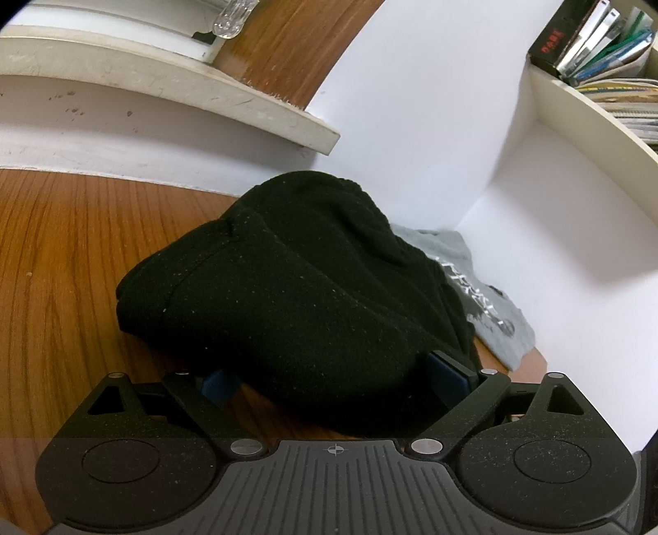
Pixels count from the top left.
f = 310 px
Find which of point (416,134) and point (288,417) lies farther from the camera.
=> point (416,134)
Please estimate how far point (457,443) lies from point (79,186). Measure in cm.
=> about 27.4 cm
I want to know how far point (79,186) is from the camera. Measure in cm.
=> about 16.8 cm
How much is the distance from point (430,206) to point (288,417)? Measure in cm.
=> about 51.5 cm
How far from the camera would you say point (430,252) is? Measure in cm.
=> about 53.2 cm
